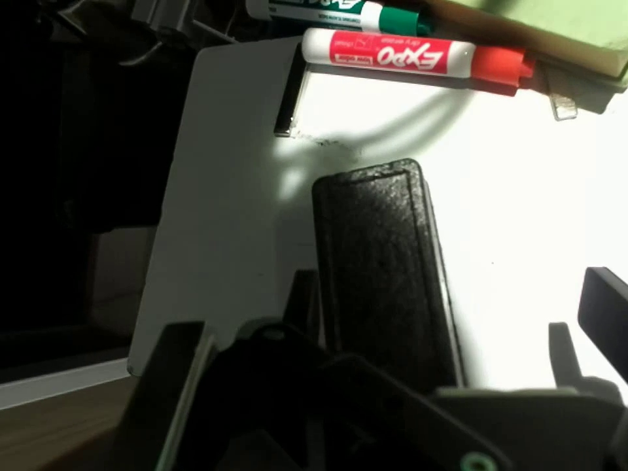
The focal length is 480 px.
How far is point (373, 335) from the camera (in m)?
0.196
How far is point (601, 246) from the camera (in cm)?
20.7
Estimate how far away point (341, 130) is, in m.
0.253
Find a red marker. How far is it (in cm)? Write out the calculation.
Pixel: (407, 54)
Opposite edges: (302, 42), (533, 68)
Span in the image = sqrt((533 - 302)^2 + (68 - 42)^2) = 232 px
True span: about 11.8 cm
Distance = focal length * true span / span in the image = 480 * 11.8 / 232 = 24.4 cm
